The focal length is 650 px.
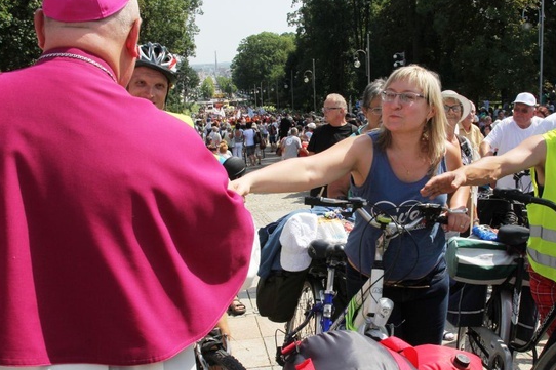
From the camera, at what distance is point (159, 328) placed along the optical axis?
1.52 m

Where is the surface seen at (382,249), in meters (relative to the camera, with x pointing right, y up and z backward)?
(0.47, -0.29, -2.89)

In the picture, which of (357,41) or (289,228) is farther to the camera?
(357,41)

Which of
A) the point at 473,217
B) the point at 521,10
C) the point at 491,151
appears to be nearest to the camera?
the point at 473,217

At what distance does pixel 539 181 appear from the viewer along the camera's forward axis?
11.6ft

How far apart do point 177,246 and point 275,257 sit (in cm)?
245

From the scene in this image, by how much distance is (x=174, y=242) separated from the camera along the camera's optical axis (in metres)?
1.57

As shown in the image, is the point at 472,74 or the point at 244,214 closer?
the point at 244,214

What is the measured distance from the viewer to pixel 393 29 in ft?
160

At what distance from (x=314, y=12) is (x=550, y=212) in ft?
184

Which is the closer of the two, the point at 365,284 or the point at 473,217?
the point at 365,284

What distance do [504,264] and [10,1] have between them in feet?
98.0

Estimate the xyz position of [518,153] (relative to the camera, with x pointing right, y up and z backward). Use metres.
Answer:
(1.28, 0.17, -3.38)

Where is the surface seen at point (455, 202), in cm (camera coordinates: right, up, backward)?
(92, -9, -330)

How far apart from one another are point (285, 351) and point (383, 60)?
52070 mm

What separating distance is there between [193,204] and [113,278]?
25cm

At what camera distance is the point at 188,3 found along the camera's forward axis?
43.6m

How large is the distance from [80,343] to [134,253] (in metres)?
0.23

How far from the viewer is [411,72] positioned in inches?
123

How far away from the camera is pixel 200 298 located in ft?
5.26

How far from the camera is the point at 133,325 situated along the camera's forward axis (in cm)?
148

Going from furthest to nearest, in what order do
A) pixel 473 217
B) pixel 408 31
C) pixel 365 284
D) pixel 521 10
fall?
pixel 408 31
pixel 521 10
pixel 473 217
pixel 365 284

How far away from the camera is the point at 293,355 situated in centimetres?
209
